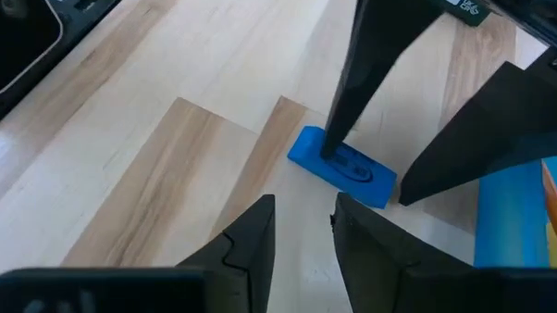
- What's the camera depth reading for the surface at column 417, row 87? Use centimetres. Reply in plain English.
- Roughly 17.7cm from the viewpoint.
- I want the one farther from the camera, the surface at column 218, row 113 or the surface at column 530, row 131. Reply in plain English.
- That would be the surface at column 218, row 113.
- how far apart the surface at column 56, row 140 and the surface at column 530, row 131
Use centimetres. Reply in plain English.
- I get 17.9cm.
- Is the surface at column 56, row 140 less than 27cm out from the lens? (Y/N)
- Y
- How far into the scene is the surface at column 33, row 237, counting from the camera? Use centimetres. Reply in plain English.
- The surface at column 33, row 237 sits about 10.7cm away.
